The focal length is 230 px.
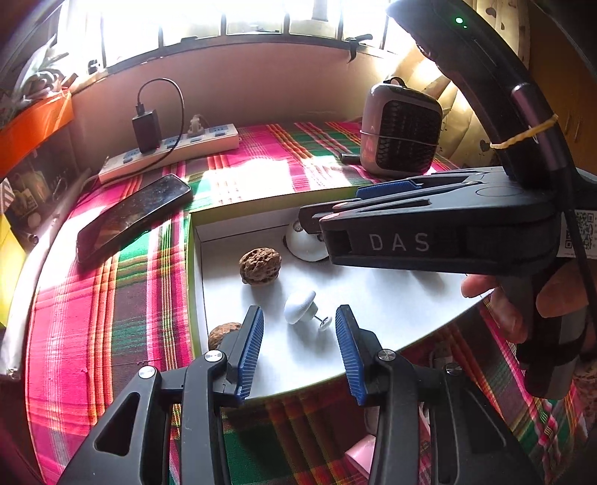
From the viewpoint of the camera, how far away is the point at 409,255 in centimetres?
6.4

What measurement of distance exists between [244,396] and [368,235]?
2.82 inches

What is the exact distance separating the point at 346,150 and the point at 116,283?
0.378 metres

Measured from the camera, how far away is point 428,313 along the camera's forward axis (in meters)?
0.159

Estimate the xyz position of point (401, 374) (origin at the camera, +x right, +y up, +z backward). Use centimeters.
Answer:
(3.5, -4.2, -6.5)

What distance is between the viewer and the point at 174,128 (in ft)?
1.295

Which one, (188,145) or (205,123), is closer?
(188,145)

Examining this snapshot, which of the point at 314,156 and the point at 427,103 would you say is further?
the point at 314,156

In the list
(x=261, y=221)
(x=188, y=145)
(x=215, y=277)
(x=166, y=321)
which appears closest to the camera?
(x=166, y=321)

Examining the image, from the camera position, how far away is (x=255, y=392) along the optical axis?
4.64 inches

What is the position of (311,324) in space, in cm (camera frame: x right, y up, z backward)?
(0.9, -4.8, -15.1)

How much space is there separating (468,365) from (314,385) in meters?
0.134

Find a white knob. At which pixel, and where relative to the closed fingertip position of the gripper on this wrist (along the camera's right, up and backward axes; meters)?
[300,306], offset (0.001, 0.004, 0.002)

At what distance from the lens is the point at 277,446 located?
0.098 meters

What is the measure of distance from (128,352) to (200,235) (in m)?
0.117

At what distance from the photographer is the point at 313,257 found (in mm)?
182

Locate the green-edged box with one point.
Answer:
[192, 261]

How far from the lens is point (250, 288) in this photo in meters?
0.167

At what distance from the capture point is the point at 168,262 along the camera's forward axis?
7.11 inches
